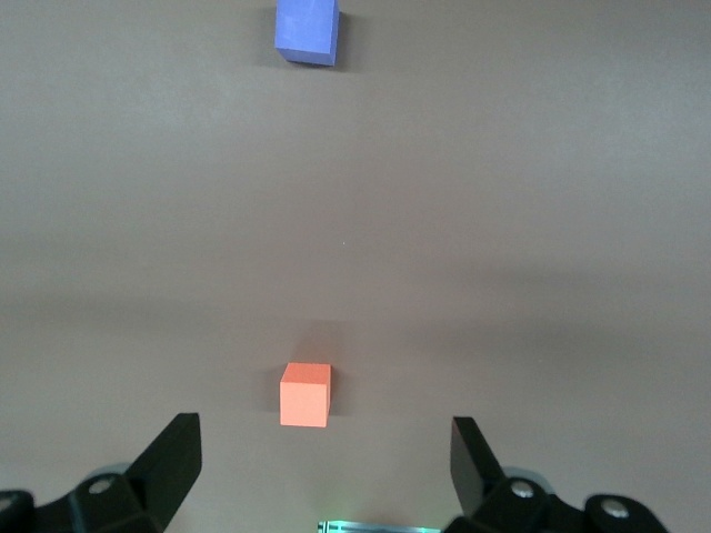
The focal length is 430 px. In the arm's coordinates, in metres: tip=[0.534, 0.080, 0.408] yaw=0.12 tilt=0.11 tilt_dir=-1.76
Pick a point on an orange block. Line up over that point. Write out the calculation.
Orange block: pixel (304, 388)
Going straight down, the gripper lands at: (357, 245)
Gap right in the image ≈ -0.069 m
Gap up in the image ≈ -0.180 m
Image right, in the arm's axes = (cos(yaw), sin(yaw)) = (cos(0.12), sin(0.12)) = (0.993, 0.120)
Image up, in the arm's axes = (-sin(yaw), cos(yaw)) = (-0.120, 0.993)
Move = gap right · image right + gap up · image up = -0.069 · (0.993, 0.120) + (-0.180) · (-0.120, 0.993) = (-0.047, -0.187) m
New position = tip + move = (0.534, 0.080) + (-0.047, -0.187) = (0.487, -0.107) m
Length of the move = √((-0.047)² + (-0.187)²) = 0.193 m
Lined up to begin with (within 0.02 m)? 0.193 ≥ 0.02, so no
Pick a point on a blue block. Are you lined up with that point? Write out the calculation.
Blue block: pixel (307, 22)
Going straight down, the gripper lands at: (357, 245)
Gap right in the image ≈ -0.047 m
Gap up in the image ≈ 0.247 m
Image right, in the arm's axes = (cos(yaw), sin(yaw)) = (cos(0.12), sin(0.12)) = (0.993, 0.120)
Image up, in the arm's axes = (-sin(yaw), cos(yaw)) = (-0.120, 0.993)
Move = gap right · image right + gap up · image up = -0.047 · (0.993, 0.120) + 0.247 · (-0.120, 0.993) = (-0.076, 0.240) m
New position = tip + move = (0.534, 0.080) + (-0.076, 0.240) = (0.458, 0.320) m
Length of the move = √((-0.076)² + 0.240²) = 0.252 m
Lined up (within 0.02 m)? 0.252 ≥ 0.02, so no
